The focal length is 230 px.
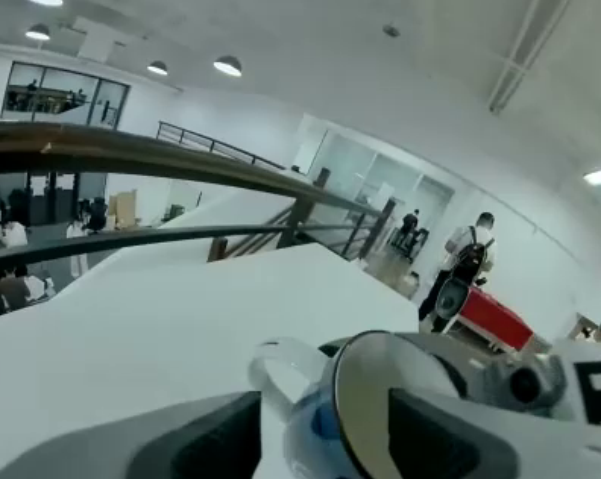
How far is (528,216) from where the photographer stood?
9.165ft

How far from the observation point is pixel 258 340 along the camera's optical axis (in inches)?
15.92

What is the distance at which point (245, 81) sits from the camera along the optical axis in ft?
14.798

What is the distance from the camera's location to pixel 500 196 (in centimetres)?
301.6

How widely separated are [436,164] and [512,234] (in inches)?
69.61

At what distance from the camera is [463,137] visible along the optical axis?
10.422ft

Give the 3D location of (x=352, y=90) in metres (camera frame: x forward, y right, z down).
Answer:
(3.787, 0.856, -2.694)

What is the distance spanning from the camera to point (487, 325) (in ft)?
8.448

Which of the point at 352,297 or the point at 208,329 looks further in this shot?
the point at 352,297

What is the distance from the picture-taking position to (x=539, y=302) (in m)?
2.705

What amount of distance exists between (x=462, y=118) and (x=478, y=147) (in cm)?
55.0

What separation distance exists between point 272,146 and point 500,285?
5.145m

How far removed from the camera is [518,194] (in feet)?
9.384

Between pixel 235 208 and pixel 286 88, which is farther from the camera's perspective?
pixel 286 88

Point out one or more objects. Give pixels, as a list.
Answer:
- cup [302, 431]

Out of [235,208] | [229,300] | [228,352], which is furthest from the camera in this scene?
[235,208]

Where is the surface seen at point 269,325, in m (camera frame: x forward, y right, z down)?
(0.457, -0.068, 0.178)

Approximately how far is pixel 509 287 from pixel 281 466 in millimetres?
4645
